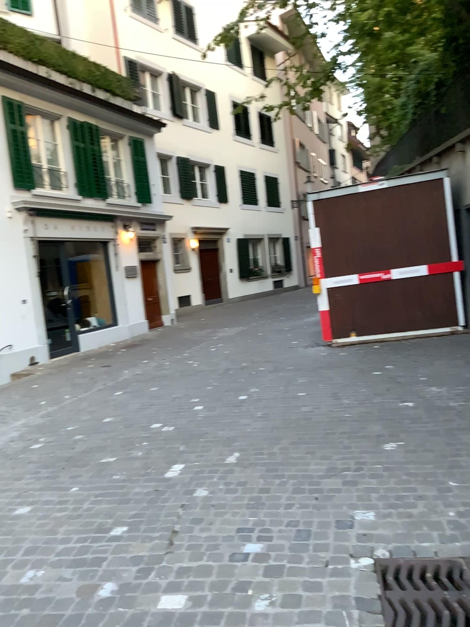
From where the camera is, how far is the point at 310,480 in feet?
10.8

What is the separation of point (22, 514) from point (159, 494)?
87 centimetres

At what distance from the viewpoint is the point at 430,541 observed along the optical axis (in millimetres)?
2496

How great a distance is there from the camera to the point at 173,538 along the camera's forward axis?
2770 mm

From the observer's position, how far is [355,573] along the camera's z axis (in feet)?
7.54

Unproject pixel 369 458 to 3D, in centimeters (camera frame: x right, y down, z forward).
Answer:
(92, 102, 353)

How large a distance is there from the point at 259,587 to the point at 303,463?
139 cm

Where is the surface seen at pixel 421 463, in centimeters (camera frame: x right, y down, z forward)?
(120, 100, 333)

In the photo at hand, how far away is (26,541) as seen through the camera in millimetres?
2945

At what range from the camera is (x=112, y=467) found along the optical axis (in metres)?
3.97

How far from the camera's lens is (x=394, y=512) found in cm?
278

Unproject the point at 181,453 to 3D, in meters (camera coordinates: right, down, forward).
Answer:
(-0.42, 1.16, 4.12)

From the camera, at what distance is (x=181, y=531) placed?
283 centimetres

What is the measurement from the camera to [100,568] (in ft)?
8.50
